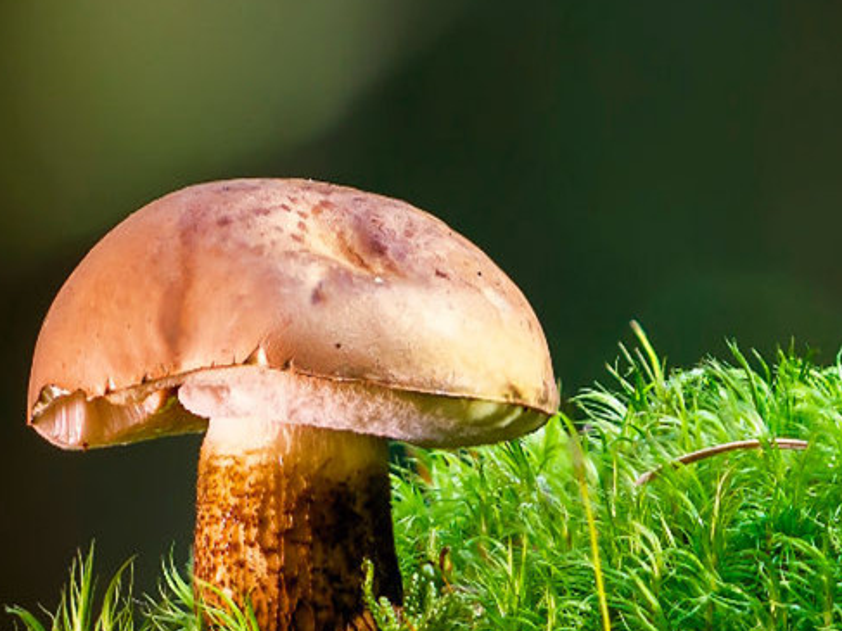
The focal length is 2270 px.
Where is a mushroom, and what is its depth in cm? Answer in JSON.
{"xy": [287, 379], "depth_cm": 21.1}
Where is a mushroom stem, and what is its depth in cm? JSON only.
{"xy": [294, 533], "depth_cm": 22.3}
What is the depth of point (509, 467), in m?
0.260
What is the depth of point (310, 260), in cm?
20.5
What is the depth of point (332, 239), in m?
0.210
